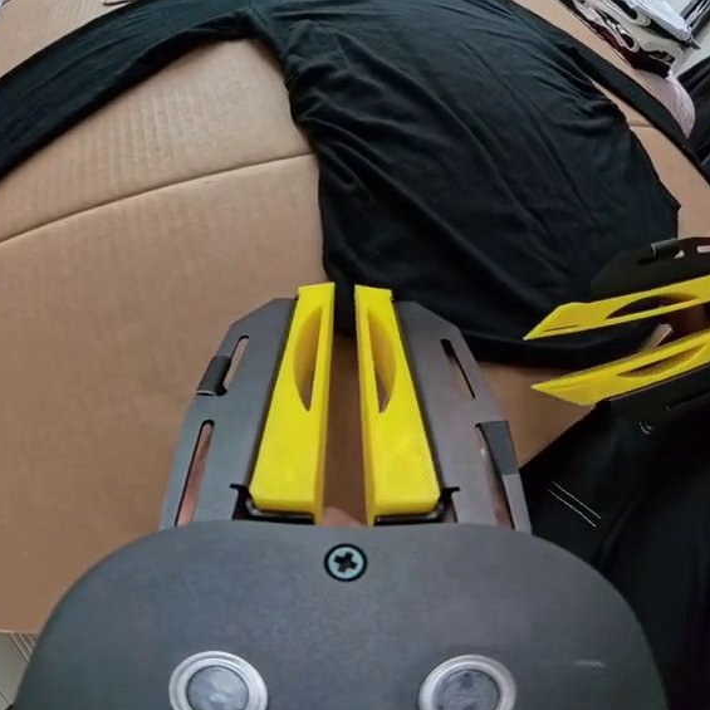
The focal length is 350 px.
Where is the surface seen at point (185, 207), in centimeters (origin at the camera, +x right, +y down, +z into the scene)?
(-13.0, -10.9, 23.5)

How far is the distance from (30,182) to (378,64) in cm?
38.1

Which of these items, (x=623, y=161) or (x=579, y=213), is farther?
(x=623, y=161)

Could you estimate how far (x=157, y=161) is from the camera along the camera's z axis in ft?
0.77

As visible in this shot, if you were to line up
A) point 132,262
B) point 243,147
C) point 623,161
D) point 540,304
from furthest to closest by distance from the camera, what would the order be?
point 623,161 > point 540,304 > point 243,147 > point 132,262

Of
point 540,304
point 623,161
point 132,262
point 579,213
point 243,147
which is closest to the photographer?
point 132,262

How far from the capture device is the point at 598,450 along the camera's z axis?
0.987ft

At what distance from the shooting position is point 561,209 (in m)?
0.34

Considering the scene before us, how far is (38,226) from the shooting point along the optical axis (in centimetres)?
20.2

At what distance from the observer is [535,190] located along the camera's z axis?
12.99 inches

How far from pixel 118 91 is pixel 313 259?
273mm

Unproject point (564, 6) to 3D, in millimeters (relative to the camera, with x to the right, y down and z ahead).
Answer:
(668, -985, 604)

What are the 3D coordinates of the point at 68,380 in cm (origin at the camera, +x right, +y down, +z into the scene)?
(-19.6, 2.6, 19.7)

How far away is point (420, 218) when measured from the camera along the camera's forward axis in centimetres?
28.0

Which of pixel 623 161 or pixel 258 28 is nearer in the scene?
pixel 258 28

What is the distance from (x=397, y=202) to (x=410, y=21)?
1.130ft

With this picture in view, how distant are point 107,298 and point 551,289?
1.248ft

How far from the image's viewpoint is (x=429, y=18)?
364mm

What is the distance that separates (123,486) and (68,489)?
0.04 m

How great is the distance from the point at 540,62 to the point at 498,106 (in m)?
0.23

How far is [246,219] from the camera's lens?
0.809 feet

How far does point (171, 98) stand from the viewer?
0.809ft

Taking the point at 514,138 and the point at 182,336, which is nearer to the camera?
the point at 182,336
